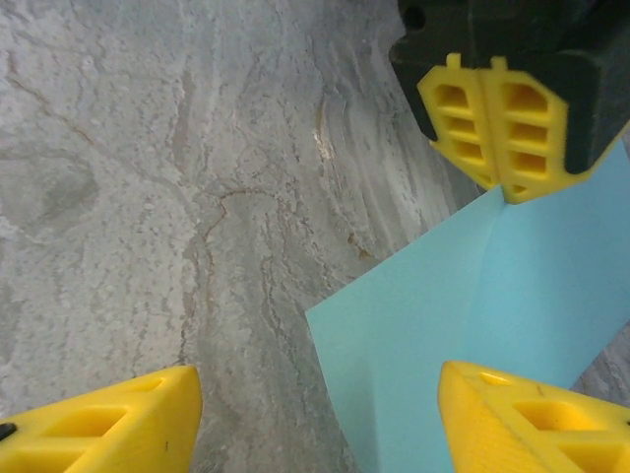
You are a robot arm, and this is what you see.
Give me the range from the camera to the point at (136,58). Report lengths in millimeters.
154 mm.
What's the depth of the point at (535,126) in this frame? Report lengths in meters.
0.095 m.
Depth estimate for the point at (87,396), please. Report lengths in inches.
3.0 in.
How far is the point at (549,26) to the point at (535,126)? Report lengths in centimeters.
3.1 cm.
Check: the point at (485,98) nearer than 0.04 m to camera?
Nope.
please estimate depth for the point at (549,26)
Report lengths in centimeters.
6.9 cm.
